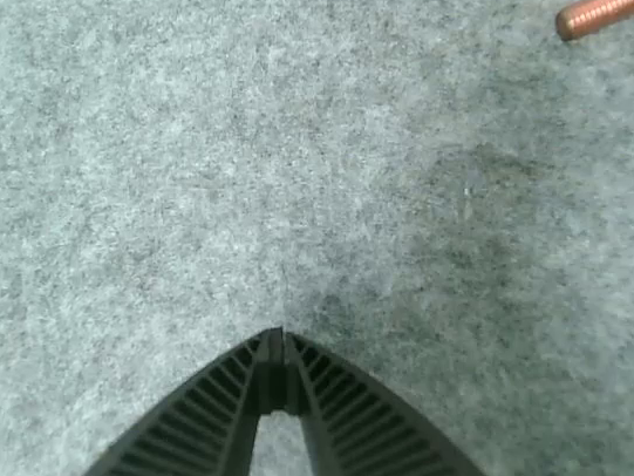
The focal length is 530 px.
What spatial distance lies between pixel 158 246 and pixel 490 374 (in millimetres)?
104

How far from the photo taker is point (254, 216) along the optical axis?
0.162 meters

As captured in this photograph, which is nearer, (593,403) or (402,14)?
(593,403)

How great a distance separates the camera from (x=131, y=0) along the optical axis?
0.187 metres

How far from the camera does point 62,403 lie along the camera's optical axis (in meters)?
0.156

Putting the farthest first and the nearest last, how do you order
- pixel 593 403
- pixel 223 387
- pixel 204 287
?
1. pixel 204 287
2. pixel 593 403
3. pixel 223 387

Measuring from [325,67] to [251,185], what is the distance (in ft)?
0.147

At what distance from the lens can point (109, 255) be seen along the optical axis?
16.6 cm

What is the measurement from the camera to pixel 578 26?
156 millimetres

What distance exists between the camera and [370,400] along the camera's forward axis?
102 millimetres

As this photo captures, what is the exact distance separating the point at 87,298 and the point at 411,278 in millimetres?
99

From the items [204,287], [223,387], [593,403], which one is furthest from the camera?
[204,287]

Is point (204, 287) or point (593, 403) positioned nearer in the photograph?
point (593, 403)

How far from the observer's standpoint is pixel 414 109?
6.40 inches

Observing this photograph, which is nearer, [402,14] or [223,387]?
[223,387]

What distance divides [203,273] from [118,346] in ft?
0.108

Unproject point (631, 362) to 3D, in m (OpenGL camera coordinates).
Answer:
(0.082, -0.032, -0.137)

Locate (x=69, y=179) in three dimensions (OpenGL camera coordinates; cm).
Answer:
(-8.1, 1.9, -17.4)

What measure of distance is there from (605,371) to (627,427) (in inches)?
0.57

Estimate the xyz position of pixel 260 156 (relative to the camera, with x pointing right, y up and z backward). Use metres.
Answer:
(-0.018, 0.025, -0.166)

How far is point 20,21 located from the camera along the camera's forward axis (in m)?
0.191

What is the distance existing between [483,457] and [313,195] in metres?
0.086

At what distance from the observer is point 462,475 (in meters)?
0.081
